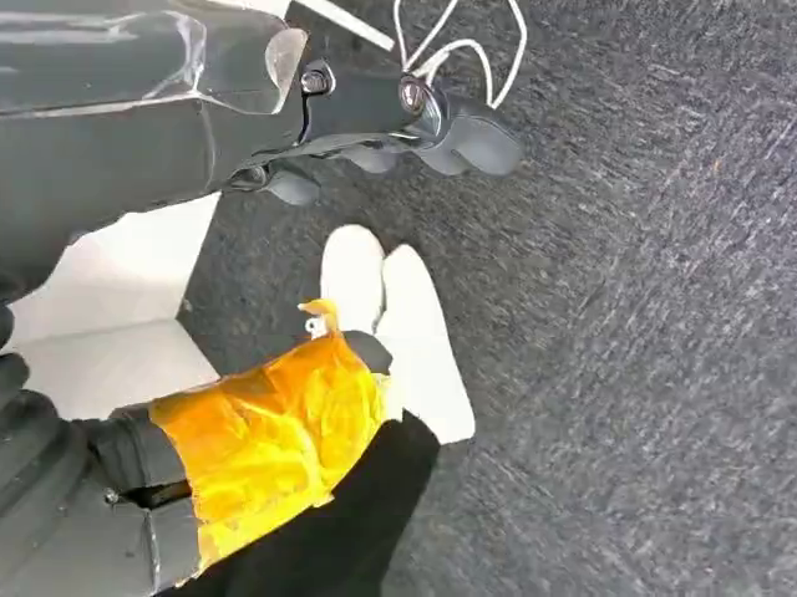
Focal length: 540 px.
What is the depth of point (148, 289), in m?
1.04
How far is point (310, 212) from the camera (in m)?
0.89
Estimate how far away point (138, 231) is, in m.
0.95
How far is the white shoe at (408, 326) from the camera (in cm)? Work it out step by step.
Real size ~ 25.4 cm
Opposite edges: (388, 257), (444, 443)
Size in pixels = sqrt((444 - 388)**2 + (443 - 257)**2) = 194 px
Distance = focal length * real size / size in pixels = 540 * 25.4 / 194 = 70.7 cm
